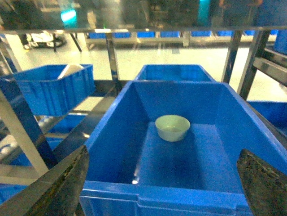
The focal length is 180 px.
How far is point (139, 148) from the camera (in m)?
0.585
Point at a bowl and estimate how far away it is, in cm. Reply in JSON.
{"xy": [172, 127], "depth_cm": 67.0}
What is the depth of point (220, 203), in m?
0.217
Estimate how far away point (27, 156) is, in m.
0.420
